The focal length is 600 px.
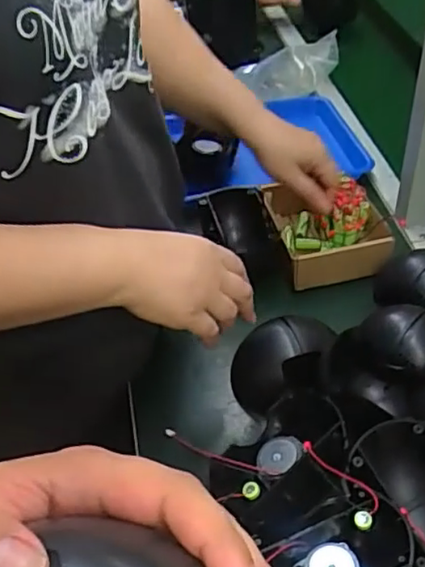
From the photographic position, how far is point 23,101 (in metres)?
0.431

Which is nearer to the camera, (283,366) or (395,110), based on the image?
(283,366)

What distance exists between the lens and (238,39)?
1.151 metres

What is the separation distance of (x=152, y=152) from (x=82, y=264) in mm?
172

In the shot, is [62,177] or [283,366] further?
[283,366]

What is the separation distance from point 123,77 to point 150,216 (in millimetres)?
115

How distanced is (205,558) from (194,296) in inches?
12.95

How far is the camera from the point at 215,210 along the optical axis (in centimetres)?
79.5

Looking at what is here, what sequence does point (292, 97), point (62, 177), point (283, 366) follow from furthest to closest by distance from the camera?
point (292, 97), point (283, 366), point (62, 177)

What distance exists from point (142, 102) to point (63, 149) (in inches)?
5.11

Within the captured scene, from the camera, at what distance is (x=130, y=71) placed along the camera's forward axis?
54.8cm

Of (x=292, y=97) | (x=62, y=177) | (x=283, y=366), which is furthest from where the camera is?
(x=292, y=97)

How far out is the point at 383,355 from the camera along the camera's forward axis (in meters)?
0.586

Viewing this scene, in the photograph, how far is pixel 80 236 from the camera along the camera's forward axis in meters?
0.482

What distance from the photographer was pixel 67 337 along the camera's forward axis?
56.6cm

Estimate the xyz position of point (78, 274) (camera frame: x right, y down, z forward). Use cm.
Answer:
(-9.6, -0.4, 46.4)

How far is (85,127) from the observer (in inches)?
18.57

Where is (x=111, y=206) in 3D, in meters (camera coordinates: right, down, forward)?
(-0.077, -0.057, 0.504)

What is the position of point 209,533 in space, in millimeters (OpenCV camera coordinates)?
(-1, 82, 189)

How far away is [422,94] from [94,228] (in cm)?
46.0

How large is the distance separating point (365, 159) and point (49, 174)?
1.779ft

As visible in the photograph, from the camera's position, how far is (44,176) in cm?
46.9
